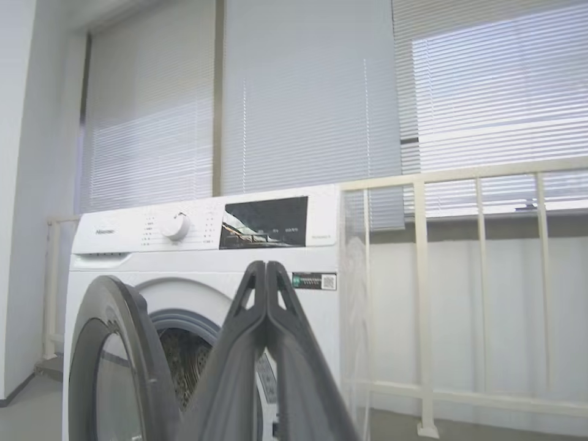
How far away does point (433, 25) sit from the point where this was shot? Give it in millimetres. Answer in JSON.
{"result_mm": 1085}
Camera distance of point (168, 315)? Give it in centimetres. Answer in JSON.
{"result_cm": 47.9}
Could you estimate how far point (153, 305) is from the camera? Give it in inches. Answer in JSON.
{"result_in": 19.2}
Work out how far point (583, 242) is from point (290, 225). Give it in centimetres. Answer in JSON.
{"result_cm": 95.5}
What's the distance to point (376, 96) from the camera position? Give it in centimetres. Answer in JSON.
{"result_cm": 113.0}
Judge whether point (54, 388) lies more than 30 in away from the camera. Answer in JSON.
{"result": true}
